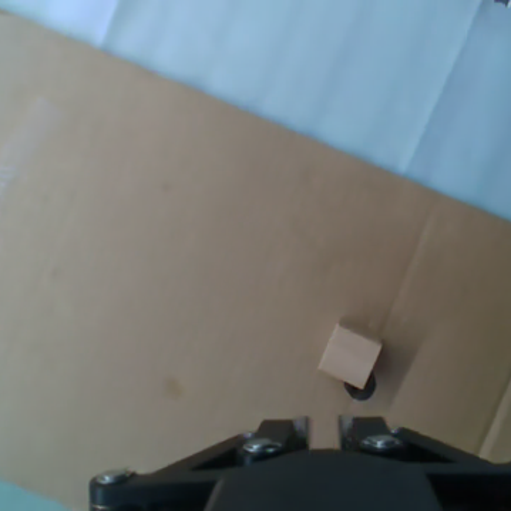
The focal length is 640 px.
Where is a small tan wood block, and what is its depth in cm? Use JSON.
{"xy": [352, 349], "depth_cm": 38.6}
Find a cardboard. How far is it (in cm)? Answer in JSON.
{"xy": [194, 235], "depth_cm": 41.8}
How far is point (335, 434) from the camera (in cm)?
41.5
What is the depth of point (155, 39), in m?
0.42
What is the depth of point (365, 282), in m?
0.41
